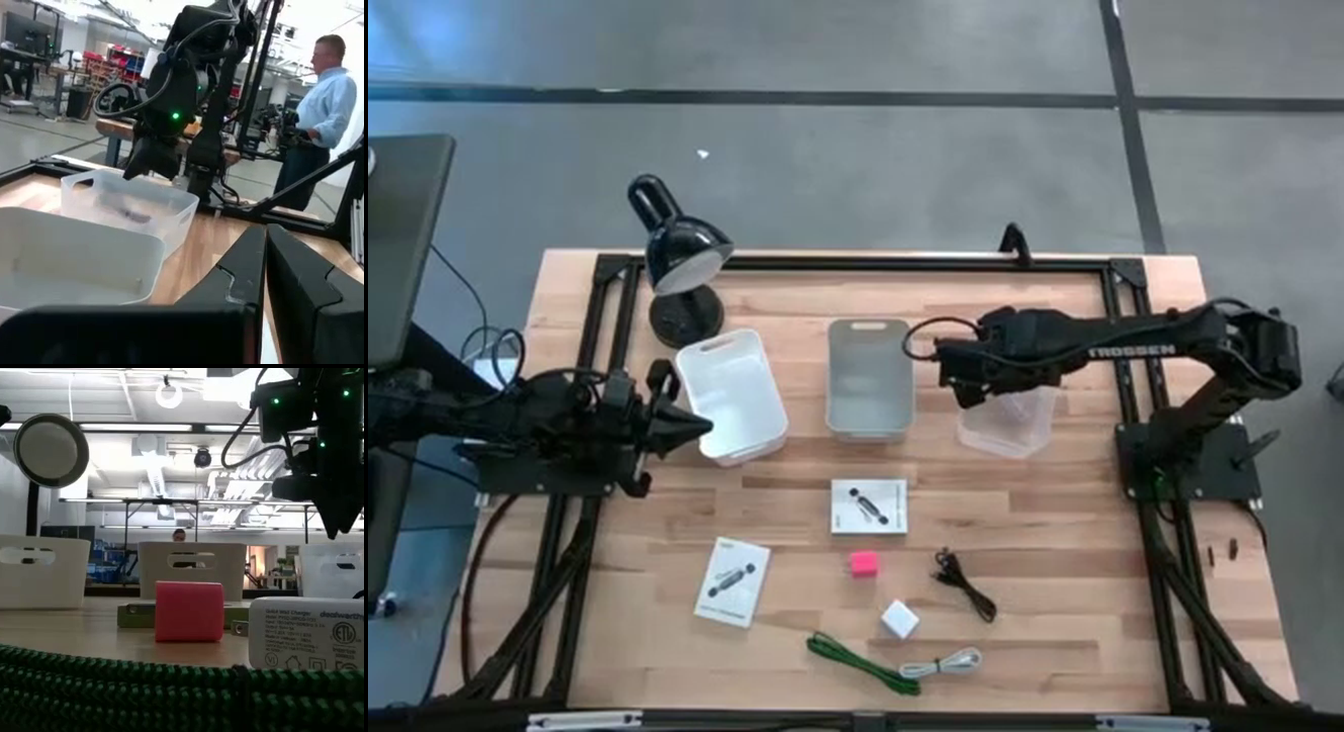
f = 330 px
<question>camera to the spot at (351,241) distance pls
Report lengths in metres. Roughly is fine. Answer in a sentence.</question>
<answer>Seen from the camera, the spot at (351,241) lies at a depth of 0.70 m.</answer>
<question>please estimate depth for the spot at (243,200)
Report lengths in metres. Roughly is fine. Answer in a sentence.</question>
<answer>The photo places the spot at (243,200) at a depth of 0.82 m.</answer>
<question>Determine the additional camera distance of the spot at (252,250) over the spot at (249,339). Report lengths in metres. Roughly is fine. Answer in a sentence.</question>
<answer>Relative to the camera, the spot at (252,250) is deeper than the spot at (249,339) by 0.05 m.</answer>
